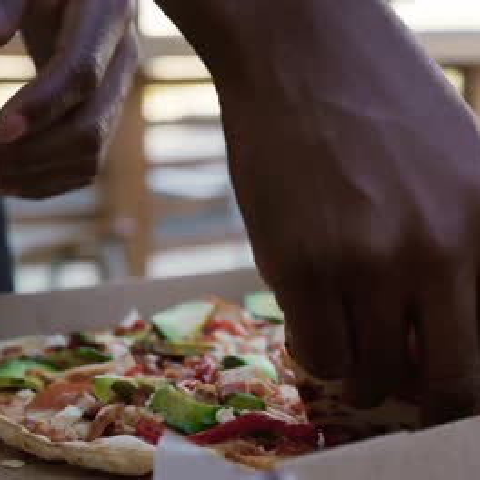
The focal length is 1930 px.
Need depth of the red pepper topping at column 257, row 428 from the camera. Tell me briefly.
Depth: 738 mm.
